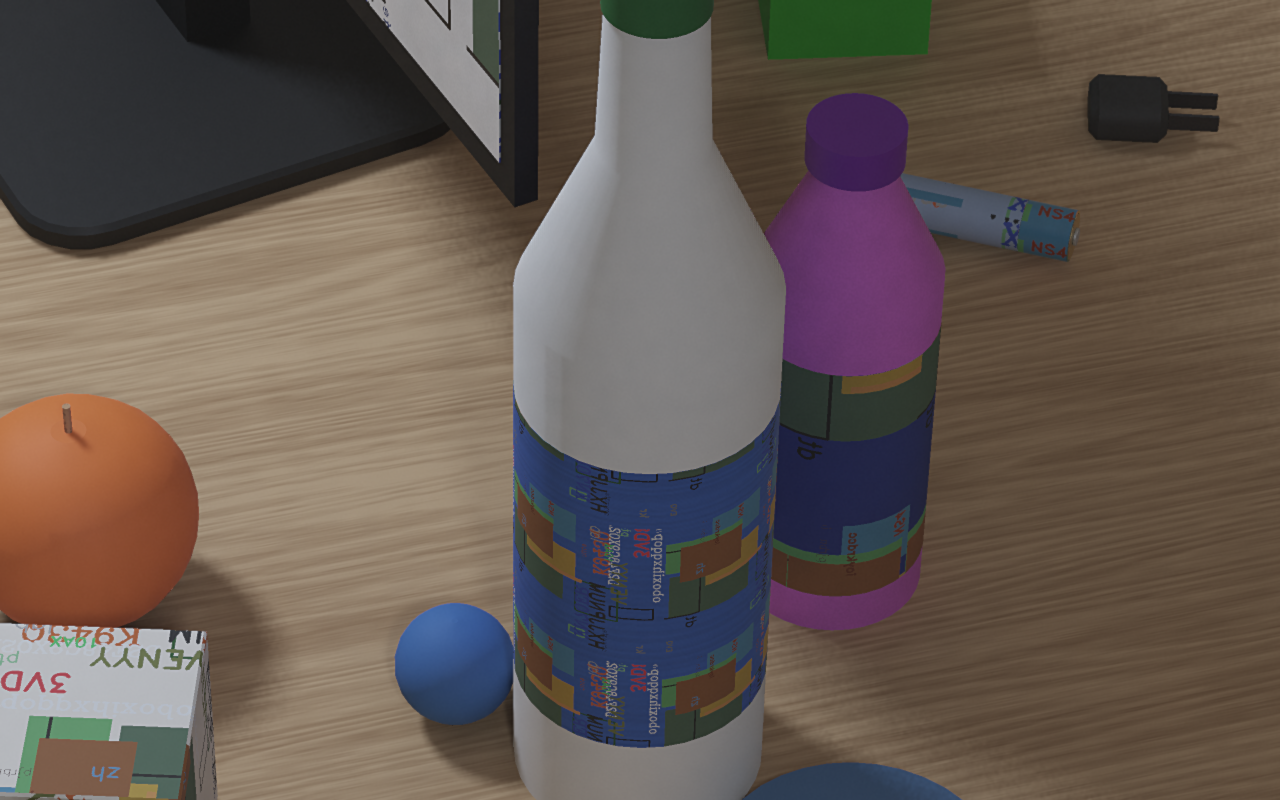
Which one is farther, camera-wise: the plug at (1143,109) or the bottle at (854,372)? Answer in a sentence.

Of the plug at (1143,109) and the bottle at (854,372), the more remote from the camera is the plug.

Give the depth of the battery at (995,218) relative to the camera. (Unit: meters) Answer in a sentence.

In camera coordinates, the battery at (995,218) has a depth of 1.54 m.

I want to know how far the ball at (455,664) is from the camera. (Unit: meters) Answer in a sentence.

Along the camera's viewing axis, the ball at (455,664) is 1.35 m out.

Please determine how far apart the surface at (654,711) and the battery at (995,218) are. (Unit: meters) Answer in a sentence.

Measured point to point, the surface at (654,711) and the battery at (995,218) are 0.30 m apart.

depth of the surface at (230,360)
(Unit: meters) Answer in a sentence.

In this image, the depth of the surface at (230,360) is roughly 1.50 m.

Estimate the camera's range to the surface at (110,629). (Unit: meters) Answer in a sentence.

From the lens, the surface at (110,629) is about 1.31 m away.

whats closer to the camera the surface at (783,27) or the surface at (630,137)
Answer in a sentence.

Looking at the surface at (783,27) and the surface at (630,137), what sits nearer the lens is the surface at (630,137).

